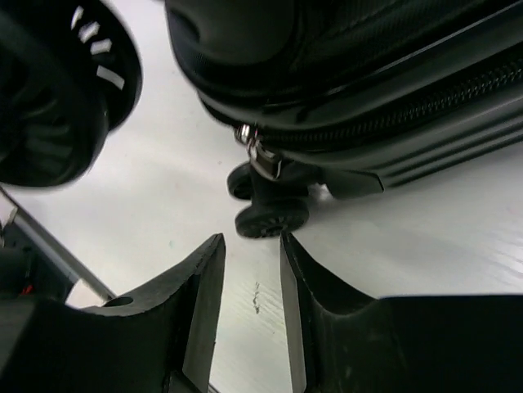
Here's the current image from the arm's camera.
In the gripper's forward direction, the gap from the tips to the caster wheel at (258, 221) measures 4.0 cm.
